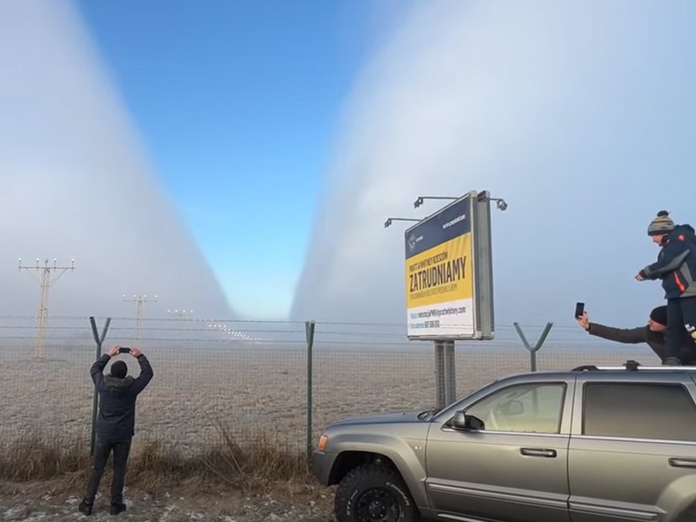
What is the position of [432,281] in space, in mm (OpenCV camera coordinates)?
(1253, 306, 8975)

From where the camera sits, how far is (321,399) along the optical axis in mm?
16412

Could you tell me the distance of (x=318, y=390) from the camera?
18824mm

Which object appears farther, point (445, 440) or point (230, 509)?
point (230, 509)

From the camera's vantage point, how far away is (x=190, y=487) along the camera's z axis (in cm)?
723

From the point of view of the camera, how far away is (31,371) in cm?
1812

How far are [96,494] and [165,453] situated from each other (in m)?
1.26

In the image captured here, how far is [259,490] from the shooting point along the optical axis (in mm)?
7295

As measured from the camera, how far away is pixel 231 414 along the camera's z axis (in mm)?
13434

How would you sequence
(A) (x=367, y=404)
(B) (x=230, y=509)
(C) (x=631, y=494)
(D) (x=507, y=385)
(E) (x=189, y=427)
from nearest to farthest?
(C) (x=631, y=494) → (D) (x=507, y=385) → (B) (x=230, y=509) → (E) (x=189, y=427) → (A) (x=367, y=404)

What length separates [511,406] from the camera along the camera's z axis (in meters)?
5.32

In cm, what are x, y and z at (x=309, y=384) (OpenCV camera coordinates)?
(-53, 170, 815)

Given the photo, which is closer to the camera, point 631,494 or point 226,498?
point 631,494

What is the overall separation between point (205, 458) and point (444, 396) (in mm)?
3314

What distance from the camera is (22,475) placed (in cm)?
722

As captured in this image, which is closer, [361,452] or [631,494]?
[631,494]

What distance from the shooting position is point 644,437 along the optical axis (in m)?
4.58

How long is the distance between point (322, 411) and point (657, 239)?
28.4 feet

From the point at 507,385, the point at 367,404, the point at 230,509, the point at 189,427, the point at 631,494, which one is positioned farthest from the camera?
the point at 367,404

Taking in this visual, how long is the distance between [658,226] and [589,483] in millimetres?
3814

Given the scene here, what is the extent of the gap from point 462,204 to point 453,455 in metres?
3.68

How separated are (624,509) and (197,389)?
53.0 ft

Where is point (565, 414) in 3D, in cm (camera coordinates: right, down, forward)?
(175, 124, 495)
